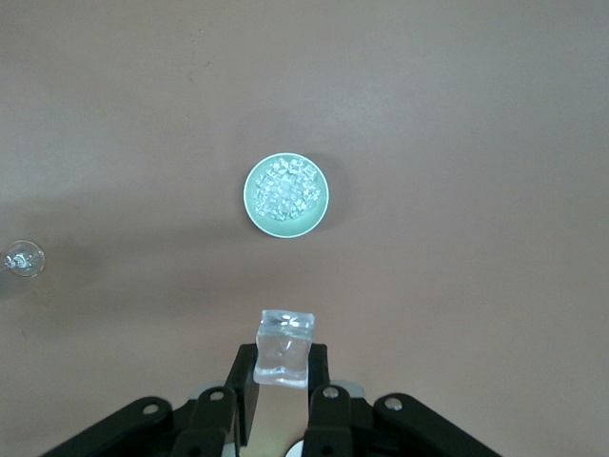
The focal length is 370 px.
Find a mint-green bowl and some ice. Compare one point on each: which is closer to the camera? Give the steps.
Mint-green bowl: pixel (290, 228), depth: about 61.2 cm
Ice: pixel (284, 338), depth: about 16.0 cm
Compare the depths: 16.0 < 61.2
Closer to the camera: ice
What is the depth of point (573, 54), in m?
0.586
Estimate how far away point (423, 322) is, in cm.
67.5
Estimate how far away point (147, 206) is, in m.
0.634
